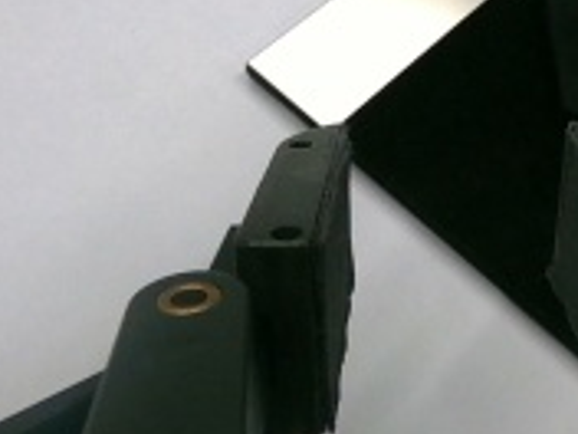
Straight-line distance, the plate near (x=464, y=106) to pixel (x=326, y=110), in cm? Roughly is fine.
Approximately 3 centimeters
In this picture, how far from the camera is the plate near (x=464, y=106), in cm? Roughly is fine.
Approximately 17 centimeters
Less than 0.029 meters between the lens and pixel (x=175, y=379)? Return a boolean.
False
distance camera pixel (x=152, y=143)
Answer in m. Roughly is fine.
Approximately 0.17 meters
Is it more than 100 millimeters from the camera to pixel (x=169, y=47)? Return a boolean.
True
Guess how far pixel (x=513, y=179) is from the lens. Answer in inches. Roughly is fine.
Approximately 6 inches
